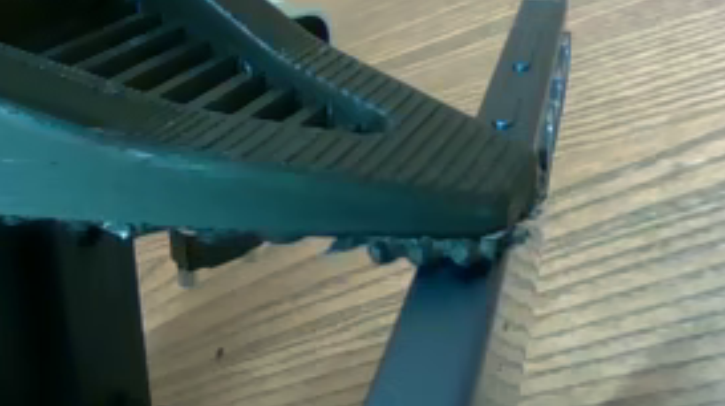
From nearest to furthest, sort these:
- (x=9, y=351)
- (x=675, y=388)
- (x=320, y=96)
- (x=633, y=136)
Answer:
(x=320, y=96), (x=9, y=351), (x=675, y=388), (x=633, y=136)

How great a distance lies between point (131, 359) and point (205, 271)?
218 mm

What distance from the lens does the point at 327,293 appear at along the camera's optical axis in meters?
0.33

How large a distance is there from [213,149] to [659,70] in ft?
0.92

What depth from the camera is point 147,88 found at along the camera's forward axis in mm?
92

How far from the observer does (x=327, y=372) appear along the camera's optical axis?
0.30 metres

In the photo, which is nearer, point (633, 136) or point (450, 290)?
point (450, 290)

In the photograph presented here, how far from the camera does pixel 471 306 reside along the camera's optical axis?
0.230 ft

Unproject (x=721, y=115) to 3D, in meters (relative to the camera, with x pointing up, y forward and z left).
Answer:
(0.028, 0.297, -0.118)

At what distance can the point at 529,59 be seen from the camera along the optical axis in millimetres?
128

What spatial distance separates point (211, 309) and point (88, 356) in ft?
0.70

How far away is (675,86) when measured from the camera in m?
0.32

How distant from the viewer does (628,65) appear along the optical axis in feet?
1.09

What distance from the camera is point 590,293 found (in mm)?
275

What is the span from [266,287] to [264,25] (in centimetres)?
25.8

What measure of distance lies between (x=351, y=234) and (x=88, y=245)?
0.258ft

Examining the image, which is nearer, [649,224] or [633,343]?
[633,343]

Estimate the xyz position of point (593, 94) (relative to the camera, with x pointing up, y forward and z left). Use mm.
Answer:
(39, 332, -85)

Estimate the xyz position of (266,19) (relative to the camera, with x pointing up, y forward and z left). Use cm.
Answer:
(2.0, 9.9, 1.1)

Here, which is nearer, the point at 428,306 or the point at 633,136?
the point at 428,306

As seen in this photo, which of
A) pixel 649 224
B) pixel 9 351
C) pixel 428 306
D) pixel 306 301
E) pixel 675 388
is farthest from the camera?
pixel 306 301

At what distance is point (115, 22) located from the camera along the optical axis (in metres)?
0.10

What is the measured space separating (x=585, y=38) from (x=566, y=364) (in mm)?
148
